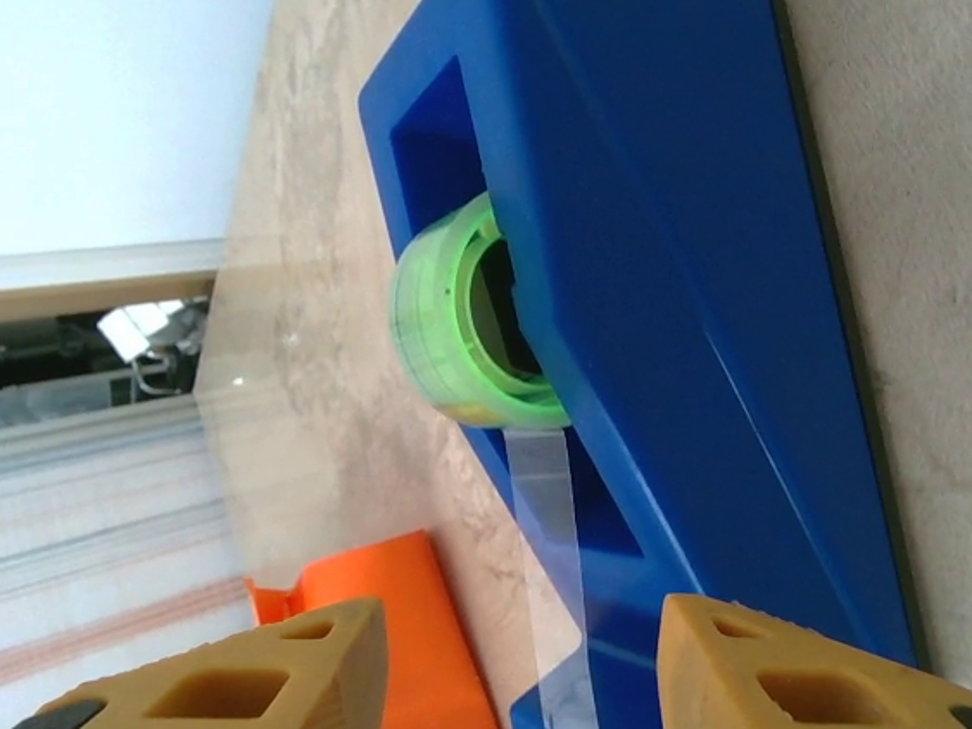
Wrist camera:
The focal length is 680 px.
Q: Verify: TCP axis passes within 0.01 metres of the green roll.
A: no
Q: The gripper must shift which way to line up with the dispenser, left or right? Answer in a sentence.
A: Relative to the end effector, the dispenser falls on the right.
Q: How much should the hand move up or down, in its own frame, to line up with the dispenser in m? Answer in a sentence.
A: The gripper's vertical error to the dispenser, expressed in its own frame, is 0.045 metres up.
